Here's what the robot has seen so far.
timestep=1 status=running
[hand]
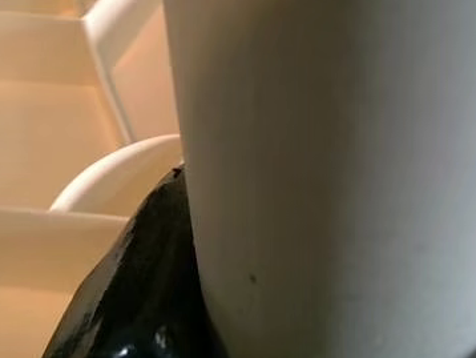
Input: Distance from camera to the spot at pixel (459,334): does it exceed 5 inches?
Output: no
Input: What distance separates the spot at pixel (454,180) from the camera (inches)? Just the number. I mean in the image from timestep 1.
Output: 1.9
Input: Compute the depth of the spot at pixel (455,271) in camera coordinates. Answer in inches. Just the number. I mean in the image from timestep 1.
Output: 2.0
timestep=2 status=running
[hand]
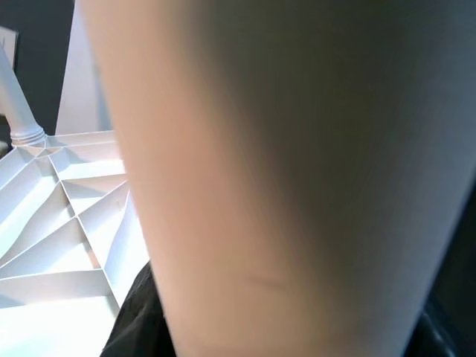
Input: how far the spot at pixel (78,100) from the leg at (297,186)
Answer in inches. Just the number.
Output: 25.1
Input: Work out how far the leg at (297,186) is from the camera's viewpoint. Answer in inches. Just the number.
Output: 2.1
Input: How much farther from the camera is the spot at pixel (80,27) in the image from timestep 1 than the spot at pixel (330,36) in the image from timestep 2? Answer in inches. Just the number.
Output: 6.9
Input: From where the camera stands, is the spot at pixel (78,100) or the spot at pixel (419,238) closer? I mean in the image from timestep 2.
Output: spot at pixel (419,238)
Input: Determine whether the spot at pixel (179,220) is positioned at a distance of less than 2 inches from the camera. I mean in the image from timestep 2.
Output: no
